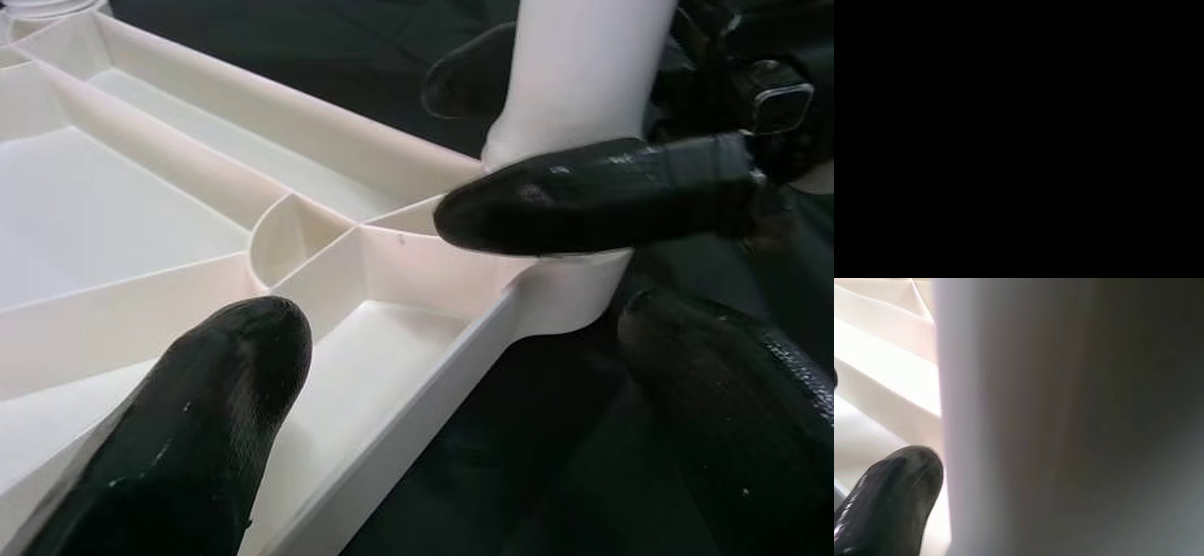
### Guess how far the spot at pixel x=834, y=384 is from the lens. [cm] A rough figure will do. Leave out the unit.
14

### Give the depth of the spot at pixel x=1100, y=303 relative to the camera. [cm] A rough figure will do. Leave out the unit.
9

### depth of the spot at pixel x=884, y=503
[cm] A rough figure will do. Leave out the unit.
6

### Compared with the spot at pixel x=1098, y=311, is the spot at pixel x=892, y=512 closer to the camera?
yes

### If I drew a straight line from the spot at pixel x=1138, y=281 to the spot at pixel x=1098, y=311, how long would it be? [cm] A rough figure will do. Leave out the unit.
1

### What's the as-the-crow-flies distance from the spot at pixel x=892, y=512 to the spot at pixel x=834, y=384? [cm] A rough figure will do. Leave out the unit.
10

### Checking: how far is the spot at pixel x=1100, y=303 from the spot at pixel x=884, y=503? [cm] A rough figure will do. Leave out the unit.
7

